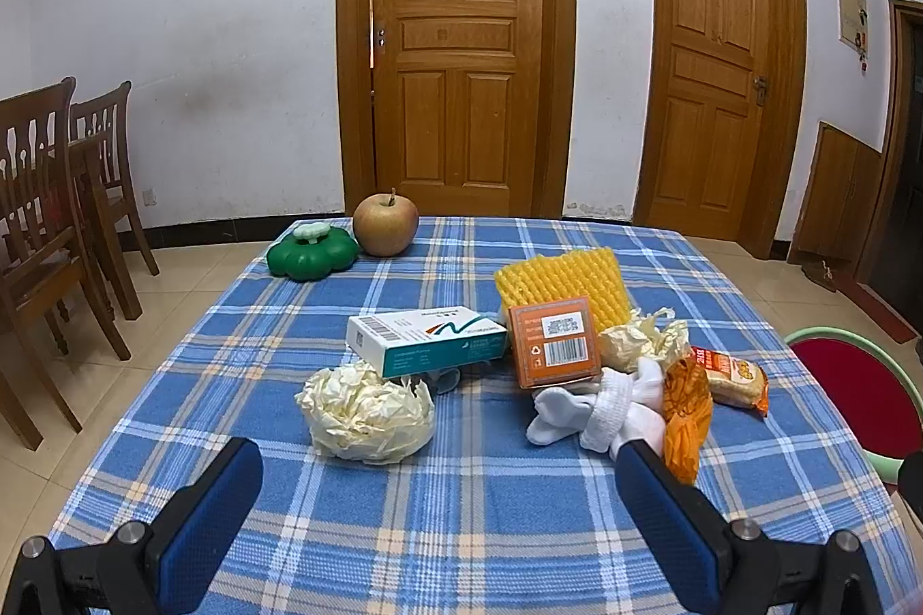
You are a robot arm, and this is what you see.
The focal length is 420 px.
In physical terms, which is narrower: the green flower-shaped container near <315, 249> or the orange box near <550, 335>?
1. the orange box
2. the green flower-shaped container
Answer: 1.
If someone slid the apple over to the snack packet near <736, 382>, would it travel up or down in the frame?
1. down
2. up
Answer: 1.
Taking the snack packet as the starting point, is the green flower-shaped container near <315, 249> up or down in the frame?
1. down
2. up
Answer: 2.
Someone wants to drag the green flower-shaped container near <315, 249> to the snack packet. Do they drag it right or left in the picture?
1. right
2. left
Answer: 1.
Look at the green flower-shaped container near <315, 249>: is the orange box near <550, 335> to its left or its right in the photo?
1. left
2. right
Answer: 2.
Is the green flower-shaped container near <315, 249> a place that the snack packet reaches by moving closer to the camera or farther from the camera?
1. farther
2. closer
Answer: 1.
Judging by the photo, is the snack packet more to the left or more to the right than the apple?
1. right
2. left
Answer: 1.
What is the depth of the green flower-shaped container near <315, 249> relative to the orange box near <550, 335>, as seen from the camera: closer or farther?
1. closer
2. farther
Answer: 2.
